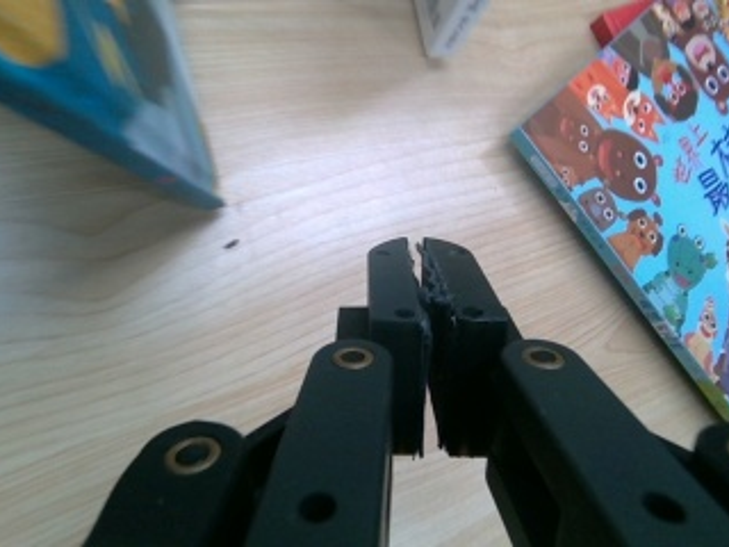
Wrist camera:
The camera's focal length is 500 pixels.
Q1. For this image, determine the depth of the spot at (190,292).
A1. 0.195 m

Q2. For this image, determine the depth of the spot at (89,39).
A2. 0.112 m

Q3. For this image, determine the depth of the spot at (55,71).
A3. 0.094 m

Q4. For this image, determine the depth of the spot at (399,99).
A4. 0.249 m

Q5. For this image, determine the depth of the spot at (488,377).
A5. 0.080 m

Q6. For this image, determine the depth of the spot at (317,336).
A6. 0.210 m

